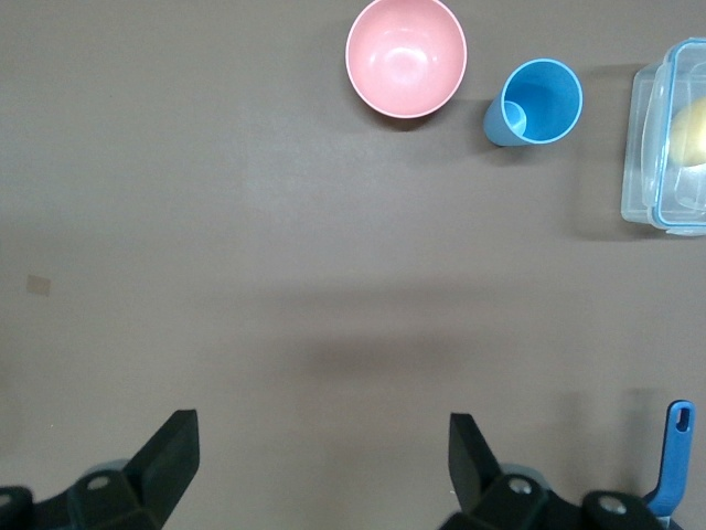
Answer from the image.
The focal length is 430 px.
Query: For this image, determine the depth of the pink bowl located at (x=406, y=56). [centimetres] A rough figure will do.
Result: approximately 51 cm
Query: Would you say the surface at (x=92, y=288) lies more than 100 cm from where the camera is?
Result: nope
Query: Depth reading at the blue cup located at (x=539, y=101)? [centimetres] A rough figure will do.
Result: approximately 49 cm
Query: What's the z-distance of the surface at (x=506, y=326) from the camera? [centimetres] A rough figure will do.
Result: approximately 57 cm
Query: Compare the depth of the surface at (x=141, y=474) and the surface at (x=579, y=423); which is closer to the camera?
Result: the surface at (x=141, y=474)
